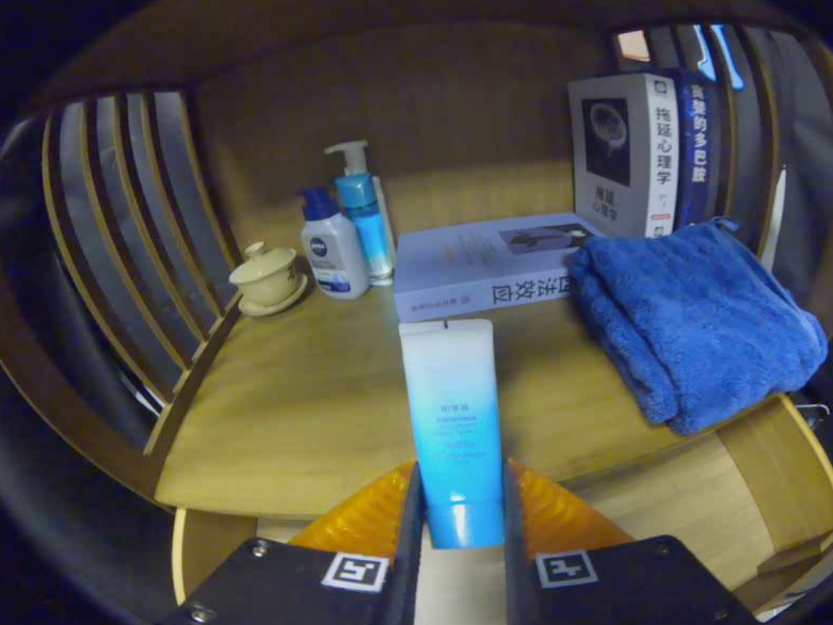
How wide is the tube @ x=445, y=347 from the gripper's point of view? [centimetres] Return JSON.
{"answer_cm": 3.3}
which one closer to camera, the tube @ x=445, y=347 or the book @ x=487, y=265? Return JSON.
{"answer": "tube"}
